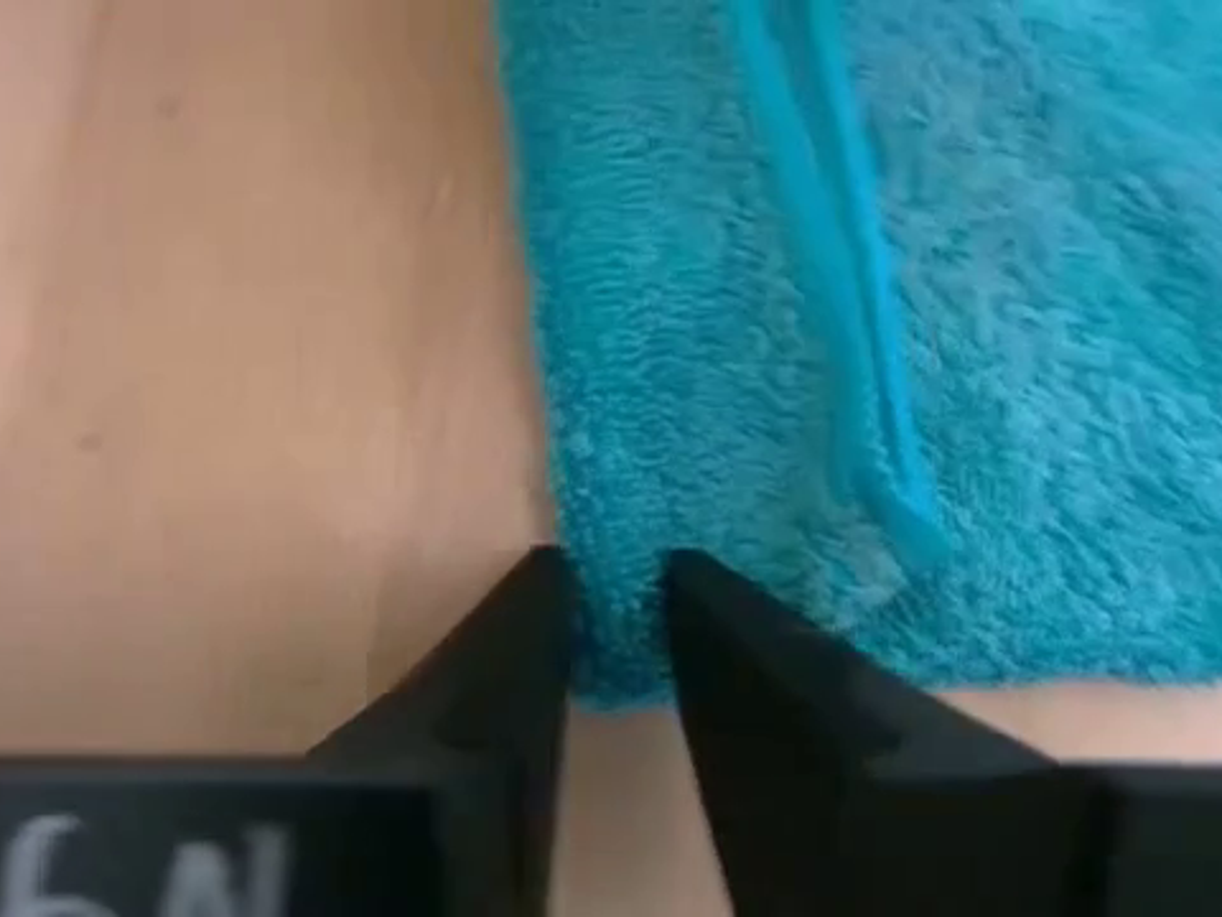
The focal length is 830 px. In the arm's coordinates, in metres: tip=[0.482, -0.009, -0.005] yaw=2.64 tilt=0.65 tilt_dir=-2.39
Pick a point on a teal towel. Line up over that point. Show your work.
Teal towel: pixel (933, 233)
Spot straight below the gripper: (611, 601)
Error right in the picture ≈ 0.045 m
Error up in the picture ≈ 0.051 m
Picture right, in the arm's axes = (cos(yaw), sin(yaw)) = (cos(2.64), sin(2.64)) = (-0.877, 0.481)
Picture up, in the arm's axes = (-sin(yaw), cos(yaw)) = (-0.481, -0.877)
Move = error right · picture right + error up · picture up = 0.045 · (-0.877, 0.481) + 0.051 · (-0.481, -0.877) = (-0.064, -0.023) m
Target = tip + move = (0.482, -0.009) + (-0.064, -0.023) = (0.418, -0.032) m
Length of the move = √((-0.064)² + (-0.023)²) = 0.068 m
Lined up before moving (within 0.02 m)? 0.068 ≥ 0.02, so no
